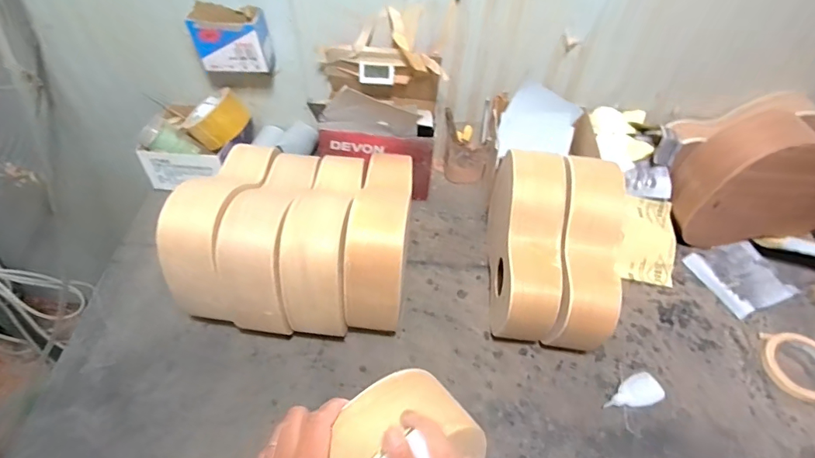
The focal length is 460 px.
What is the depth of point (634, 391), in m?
0.642
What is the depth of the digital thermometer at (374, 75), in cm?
77.8
